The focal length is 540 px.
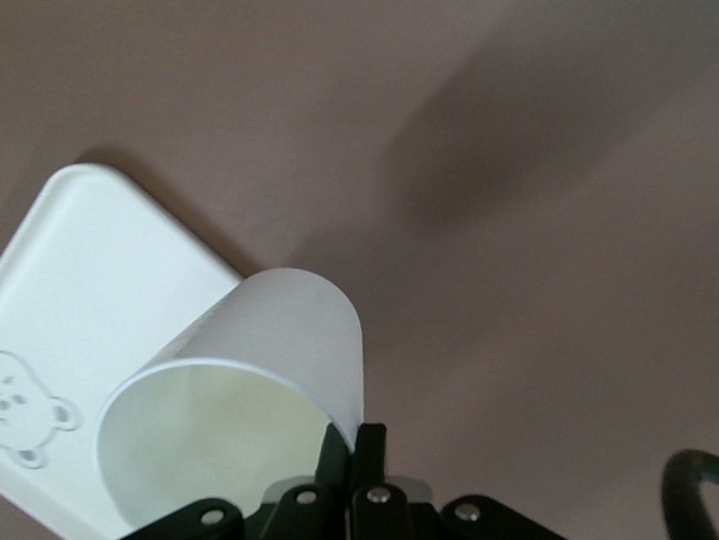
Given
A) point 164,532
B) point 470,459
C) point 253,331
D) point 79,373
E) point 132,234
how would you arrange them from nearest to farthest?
point 164,532, point 253,331, point 132,234, point 470,459, point 79,373

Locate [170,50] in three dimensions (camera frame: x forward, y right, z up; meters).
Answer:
(0.280, -0.098, 0.113)

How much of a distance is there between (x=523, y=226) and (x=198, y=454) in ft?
0.619

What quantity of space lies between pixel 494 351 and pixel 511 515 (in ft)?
0.693

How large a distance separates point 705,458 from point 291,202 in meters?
0.281

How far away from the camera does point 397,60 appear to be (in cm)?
25.8

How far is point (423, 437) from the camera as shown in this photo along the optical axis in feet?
1.153

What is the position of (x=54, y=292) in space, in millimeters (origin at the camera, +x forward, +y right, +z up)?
(357, -196, -15)

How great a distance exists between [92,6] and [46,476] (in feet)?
1.152

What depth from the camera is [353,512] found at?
11.3 cm

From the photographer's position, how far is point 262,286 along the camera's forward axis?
0.192 metres

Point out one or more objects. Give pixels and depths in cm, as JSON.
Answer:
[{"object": "cup", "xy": [242, 400], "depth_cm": 20.6}, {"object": "tray", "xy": [70, 311], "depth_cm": 36.1}]

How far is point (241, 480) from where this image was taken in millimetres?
190

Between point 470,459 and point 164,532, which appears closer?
point 164,532

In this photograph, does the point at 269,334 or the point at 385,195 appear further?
the point at 385,195

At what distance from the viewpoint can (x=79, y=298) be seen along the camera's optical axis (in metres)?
0.355

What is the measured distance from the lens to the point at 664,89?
0.237 m

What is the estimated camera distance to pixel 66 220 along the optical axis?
1.085ft
